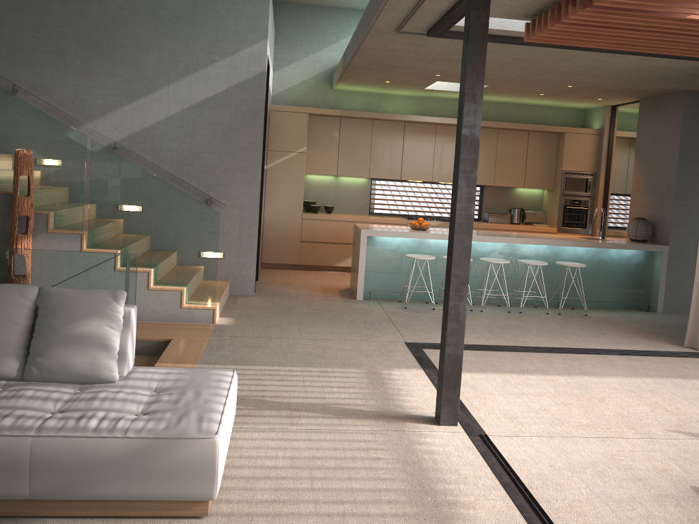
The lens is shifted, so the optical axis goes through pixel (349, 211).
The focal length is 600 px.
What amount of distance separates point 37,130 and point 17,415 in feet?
12.6

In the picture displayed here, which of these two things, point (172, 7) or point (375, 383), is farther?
point (172, 7)

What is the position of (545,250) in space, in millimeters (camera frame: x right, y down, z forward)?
(2592, 522, 7996)

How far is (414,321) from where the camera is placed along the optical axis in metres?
6.70

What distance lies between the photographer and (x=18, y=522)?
2598 millimetres

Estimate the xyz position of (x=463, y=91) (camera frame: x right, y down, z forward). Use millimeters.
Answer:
(718, -756, 3787)

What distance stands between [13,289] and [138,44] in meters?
4.60

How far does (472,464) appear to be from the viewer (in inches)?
134

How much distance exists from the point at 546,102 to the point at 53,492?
910 centimetres

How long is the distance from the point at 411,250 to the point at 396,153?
2.48 m

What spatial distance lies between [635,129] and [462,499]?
9.28 meters

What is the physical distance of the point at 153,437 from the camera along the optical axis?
2.63 metres

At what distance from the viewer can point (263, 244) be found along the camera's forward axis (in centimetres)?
948

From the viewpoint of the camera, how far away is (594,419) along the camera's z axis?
423 cm

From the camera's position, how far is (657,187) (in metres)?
8.33

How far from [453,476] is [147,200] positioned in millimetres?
4033

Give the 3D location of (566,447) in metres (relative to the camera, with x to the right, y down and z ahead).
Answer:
(1.34, 1.47, 3.74)

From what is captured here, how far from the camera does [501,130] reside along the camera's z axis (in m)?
9.97

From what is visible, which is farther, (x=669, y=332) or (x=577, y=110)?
(x=577, y=110)

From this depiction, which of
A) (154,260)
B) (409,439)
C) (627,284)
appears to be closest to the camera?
(409,439)

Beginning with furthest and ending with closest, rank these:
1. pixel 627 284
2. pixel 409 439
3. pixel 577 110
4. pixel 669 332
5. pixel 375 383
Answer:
1. pixel 577 110
2. pixel 627 284
3. pixel 669 332
4. pixel 375 383
5. pixel 409 439

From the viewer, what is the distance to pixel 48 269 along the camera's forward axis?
3.86 m

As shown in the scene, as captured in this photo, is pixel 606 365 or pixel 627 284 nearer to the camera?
pixel 606 365
